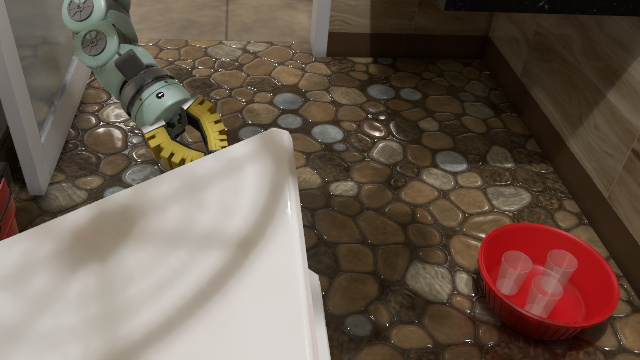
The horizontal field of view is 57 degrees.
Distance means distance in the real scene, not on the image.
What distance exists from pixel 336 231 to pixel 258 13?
127.9 centimetres

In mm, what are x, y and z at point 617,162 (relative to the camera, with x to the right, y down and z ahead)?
(721, -42, 1443)

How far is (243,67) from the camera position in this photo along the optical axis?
6.763 ft

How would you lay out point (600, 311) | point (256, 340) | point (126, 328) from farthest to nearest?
point (600, 311), point (126, 328), point (256, 340)

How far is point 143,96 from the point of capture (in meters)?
0.665

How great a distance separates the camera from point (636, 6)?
1.236 meters

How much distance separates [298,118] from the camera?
1840 mm

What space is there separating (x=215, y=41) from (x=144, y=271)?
177.1 centimetres

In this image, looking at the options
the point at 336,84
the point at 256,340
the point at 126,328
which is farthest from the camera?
the point at 336,84

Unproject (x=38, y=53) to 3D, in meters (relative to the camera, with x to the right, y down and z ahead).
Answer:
(-0.687, -0.309, 1.453)

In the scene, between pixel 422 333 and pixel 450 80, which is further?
pixel 450 80

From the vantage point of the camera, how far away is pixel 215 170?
61.3 cm

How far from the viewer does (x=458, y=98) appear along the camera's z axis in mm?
2010

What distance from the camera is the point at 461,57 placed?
7.318 ft

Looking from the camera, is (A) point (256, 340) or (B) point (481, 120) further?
(B) point (481, 120)

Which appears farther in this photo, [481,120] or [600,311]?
[481,120]

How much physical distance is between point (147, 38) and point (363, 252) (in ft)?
4.136

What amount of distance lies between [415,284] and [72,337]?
94.2 centimetres

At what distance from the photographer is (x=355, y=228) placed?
147.7 centimetres

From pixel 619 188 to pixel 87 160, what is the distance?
1.360 metres

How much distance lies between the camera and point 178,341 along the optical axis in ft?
1.524

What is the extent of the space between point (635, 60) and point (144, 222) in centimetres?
123.4

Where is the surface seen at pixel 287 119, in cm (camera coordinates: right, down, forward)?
(-10.0, -18.6, 183.1)
